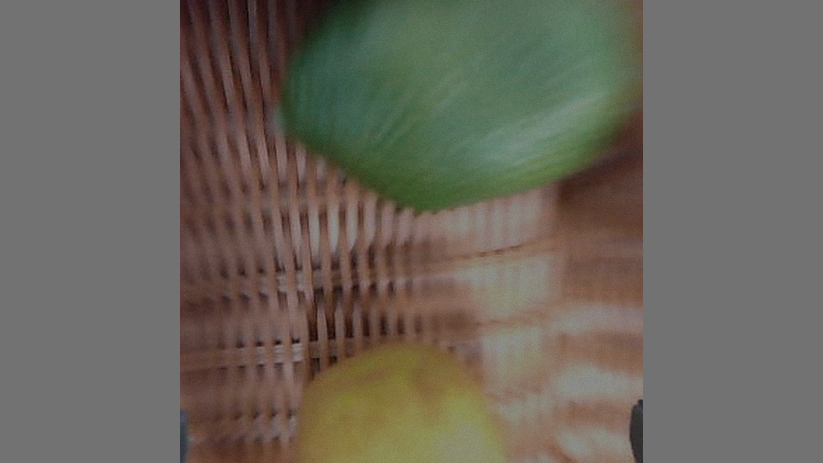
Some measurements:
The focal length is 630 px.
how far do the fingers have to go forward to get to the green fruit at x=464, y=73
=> Roughly 2.2 in.
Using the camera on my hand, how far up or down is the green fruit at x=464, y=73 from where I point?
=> 2.4 in up.
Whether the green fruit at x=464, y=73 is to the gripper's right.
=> Yes.
